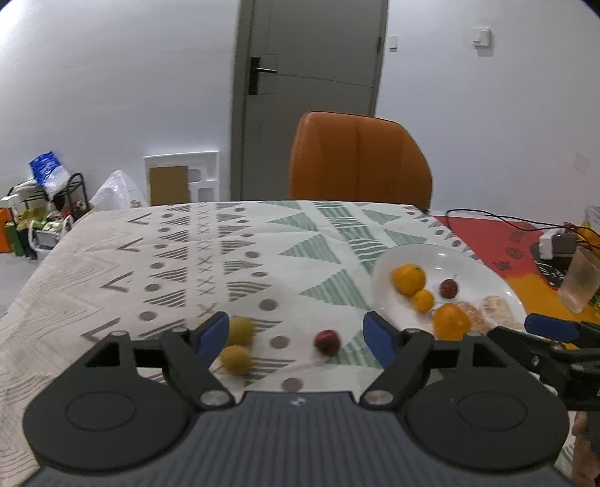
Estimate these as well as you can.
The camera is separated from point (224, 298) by 11.0 in.
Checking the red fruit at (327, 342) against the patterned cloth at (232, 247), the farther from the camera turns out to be the patterned cloth.
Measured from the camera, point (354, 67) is 55.7 in away.
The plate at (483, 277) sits 12.5 in from the camera.
